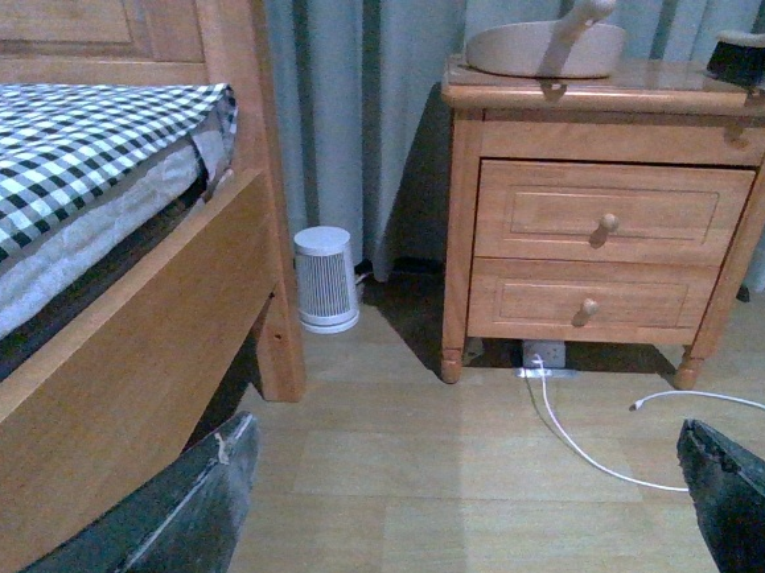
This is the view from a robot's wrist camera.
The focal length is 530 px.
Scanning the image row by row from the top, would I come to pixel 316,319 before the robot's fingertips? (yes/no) yes
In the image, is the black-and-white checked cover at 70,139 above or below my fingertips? above
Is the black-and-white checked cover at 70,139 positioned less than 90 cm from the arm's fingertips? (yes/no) yes
